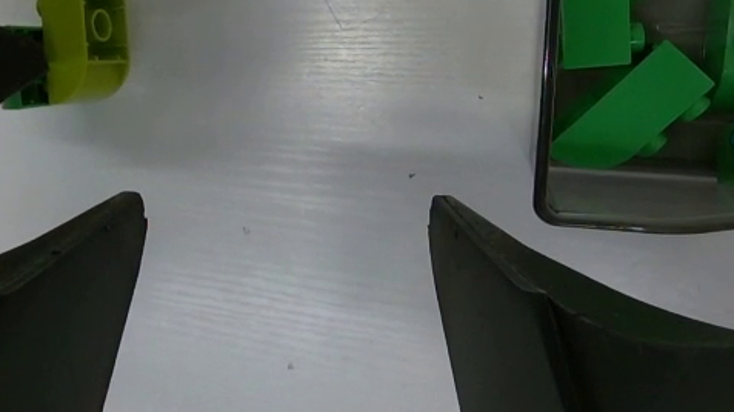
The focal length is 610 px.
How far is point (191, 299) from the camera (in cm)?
26.8
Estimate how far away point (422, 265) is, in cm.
23.8
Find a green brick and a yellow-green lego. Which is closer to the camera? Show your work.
Green brick: at (657, 93), depth ≈ 17.7 cm
Yellow-green lego: at (83, 16), depth ≈ 23.3 cm
Compare the depths: 17.7 < 23.3
Closer: green brick
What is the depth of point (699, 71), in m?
0.173
